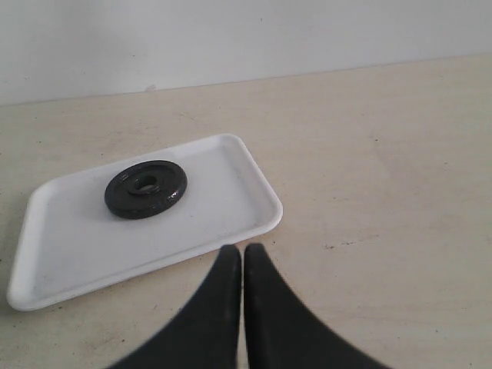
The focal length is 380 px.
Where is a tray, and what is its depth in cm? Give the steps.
Pixel: (231, 223)
Endpoints: (15, 254), (261, 172)
Size in the image = √((261 - 15)² + (254 - 172)²) = 259 px
Physical size ≈ 26.6 cm
Distance from the camera = focal length × physical size / size in the image = 380 × 26.6 / 259 = 39.0 cm
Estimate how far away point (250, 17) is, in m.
0.60
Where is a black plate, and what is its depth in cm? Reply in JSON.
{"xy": [145, 188], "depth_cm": 44.4}
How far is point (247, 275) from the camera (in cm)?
9.5
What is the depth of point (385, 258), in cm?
32.5
